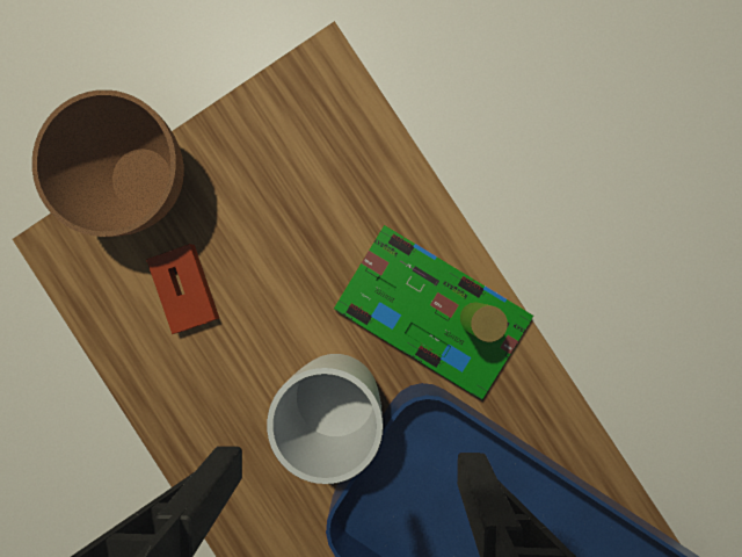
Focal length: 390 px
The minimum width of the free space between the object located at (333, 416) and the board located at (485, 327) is 1.1in.
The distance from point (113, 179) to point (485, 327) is 13.8in.
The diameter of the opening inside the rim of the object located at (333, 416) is 2.9in.
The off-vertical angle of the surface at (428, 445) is 90°.
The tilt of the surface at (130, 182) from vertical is 90°.
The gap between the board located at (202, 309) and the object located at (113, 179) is 1.0in.
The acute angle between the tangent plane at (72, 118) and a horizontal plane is 77°.
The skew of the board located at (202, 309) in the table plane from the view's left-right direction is 71°.
